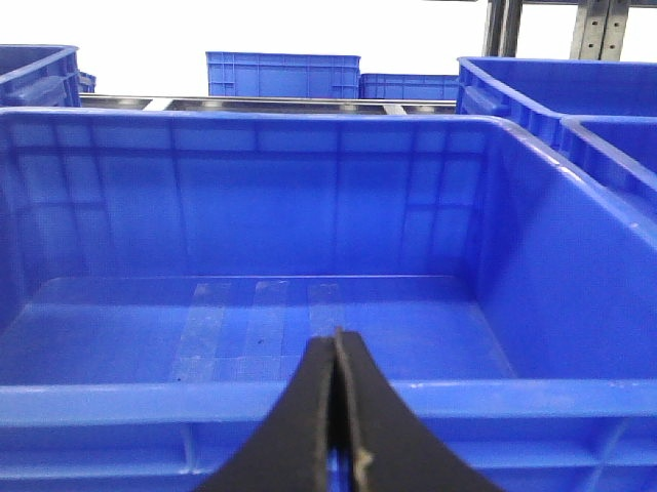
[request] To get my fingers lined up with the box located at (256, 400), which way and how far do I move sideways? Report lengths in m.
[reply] left 0.022m
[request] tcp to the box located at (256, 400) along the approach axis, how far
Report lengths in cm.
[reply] 1.9cm
